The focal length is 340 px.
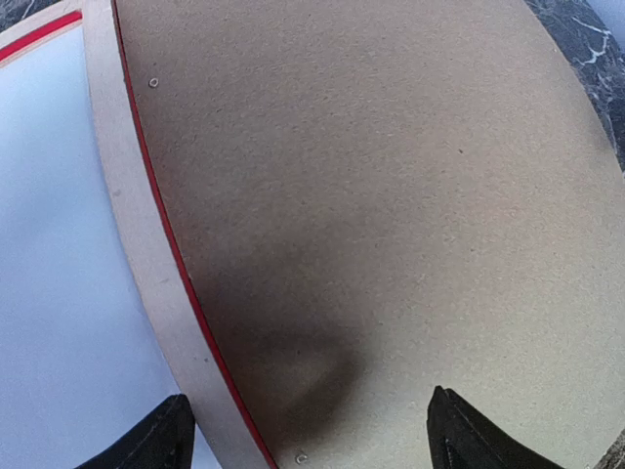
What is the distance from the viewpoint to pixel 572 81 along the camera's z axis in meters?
0.192

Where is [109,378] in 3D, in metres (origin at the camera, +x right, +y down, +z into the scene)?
(-0.076, 0.056, 0.108)

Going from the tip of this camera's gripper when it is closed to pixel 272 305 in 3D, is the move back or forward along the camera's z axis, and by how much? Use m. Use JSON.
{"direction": "forward", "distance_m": 0.033}

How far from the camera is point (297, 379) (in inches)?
4.79

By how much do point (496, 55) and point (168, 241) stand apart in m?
0.223

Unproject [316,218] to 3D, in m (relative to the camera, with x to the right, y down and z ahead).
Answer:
(0.005, -0.007, 0.134)

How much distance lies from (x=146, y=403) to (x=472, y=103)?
0.214 metres

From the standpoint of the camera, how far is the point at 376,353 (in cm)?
12.8

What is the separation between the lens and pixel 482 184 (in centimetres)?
15.1

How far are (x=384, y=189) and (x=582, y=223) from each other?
14.5 centimetres

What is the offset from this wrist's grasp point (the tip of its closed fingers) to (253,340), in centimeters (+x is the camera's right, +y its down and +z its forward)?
(-2.2, -1.4, 3.0)

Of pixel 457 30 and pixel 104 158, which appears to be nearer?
pixel 104 158

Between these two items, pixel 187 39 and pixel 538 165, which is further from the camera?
pixel 538 165

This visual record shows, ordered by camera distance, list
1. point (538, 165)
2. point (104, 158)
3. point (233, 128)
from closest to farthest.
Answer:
point (104, 158), point (233, 128), point (538, 165)

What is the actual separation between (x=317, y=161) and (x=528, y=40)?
0.213m

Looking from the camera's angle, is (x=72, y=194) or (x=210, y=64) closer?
(x=72, y=194)

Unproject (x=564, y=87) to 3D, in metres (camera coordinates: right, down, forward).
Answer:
(0.202, -0.115, 0.186)

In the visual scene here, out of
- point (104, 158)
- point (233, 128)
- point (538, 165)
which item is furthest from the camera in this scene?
point (538, 165)

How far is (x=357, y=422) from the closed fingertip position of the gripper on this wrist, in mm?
42

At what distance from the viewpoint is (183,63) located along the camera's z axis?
13.8cm

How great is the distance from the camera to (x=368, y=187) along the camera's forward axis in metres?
0.140

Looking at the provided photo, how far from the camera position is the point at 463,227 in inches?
5.70

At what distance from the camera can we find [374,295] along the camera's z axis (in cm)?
13.2

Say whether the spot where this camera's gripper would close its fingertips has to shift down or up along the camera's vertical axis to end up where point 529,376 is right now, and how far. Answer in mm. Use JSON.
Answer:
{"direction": "down", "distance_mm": 20}

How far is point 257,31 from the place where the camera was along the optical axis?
14.7 cm

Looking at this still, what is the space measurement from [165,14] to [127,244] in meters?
0.126
